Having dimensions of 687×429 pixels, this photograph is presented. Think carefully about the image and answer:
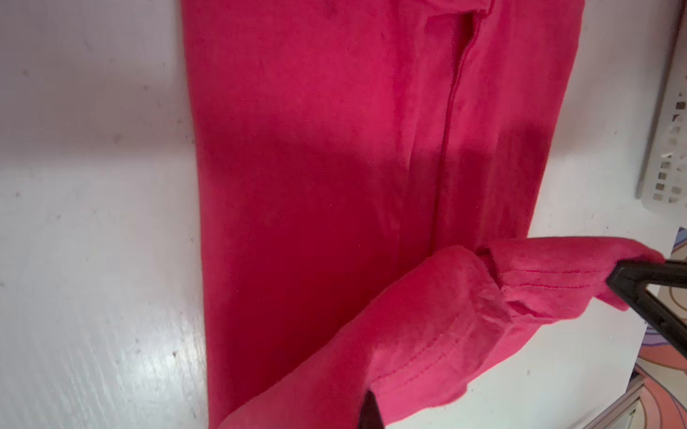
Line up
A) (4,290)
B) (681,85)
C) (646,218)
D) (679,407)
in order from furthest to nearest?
(679,407) → (646,218) → (681,85) → (4,290)

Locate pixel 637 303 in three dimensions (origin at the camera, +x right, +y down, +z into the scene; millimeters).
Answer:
(173, 49, 181)

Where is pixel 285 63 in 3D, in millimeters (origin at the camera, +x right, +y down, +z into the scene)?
(-25, -61, 142)

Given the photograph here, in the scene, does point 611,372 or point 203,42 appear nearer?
point 203,42

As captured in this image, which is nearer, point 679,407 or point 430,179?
point 430,179

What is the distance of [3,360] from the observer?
0.12m

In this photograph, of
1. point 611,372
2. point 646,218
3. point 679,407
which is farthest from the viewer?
point 679,407

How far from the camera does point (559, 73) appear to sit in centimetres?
22.2

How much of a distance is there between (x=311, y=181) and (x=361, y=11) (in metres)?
0.08

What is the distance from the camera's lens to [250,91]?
0.453ft

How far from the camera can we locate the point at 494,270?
16.7 cm

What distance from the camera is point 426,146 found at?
183 millimetres

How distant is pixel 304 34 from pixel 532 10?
145 mm

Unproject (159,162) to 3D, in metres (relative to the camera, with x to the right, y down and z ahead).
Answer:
(-0.075, -0.020, 0.131)

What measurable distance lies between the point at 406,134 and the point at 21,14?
15.4 cm

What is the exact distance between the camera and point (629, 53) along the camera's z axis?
0.27m

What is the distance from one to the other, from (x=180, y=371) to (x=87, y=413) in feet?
0.13

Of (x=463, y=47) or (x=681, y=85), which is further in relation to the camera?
(x=681, y=85)

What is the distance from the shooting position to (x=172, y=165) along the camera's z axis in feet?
0.44

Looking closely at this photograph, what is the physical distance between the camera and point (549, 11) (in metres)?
0.20

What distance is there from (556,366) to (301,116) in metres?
0.40

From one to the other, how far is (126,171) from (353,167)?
9.9cm

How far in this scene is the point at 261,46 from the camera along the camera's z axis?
13.6cm
